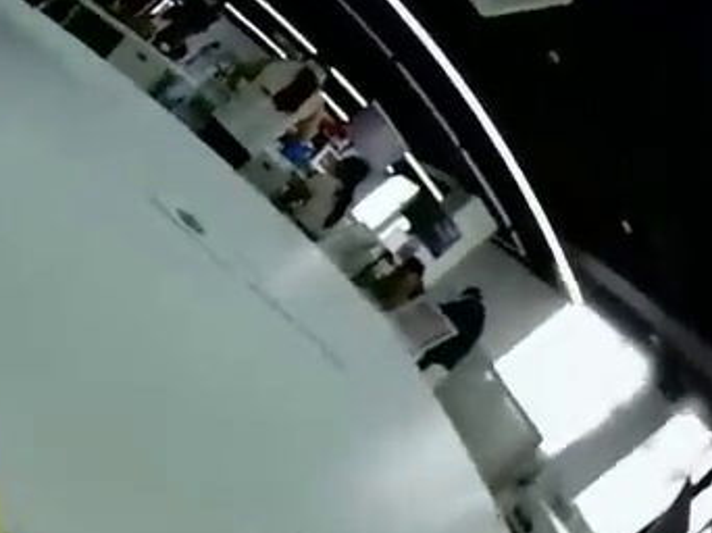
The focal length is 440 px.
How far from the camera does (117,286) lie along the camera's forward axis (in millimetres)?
228

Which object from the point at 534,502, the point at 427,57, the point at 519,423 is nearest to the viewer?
the point at 519,423

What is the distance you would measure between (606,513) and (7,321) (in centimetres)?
482.8

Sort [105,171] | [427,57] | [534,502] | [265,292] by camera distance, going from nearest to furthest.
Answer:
[105,171] < [265,292] < [534,502] < [427,57]

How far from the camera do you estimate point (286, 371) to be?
1.134 ft

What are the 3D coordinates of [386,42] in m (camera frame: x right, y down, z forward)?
(0.438, -2.671, 4.746)

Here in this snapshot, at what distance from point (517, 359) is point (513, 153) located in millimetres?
2627

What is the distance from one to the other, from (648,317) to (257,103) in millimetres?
3934

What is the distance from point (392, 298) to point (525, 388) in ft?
9.104

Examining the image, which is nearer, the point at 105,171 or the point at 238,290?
the point at 105,171

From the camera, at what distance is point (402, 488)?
36.8cm

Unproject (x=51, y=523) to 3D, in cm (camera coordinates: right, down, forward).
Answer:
(-9.1, 7.4, 9.2)

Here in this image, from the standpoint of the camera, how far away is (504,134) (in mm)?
4040

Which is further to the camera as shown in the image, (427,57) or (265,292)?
(427,57)

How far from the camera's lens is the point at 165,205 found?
0.403 meters

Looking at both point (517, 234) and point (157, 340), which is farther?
point (517, 234)

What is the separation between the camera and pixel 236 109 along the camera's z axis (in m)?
2.372

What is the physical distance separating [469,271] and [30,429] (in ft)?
22.903

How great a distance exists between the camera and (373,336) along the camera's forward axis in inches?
32.67

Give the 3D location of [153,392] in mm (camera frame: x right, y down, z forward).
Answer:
(-96, 58, 187)

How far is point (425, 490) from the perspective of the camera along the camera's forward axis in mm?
420

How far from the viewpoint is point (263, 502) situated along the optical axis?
0.192 m

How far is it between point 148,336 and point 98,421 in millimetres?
79
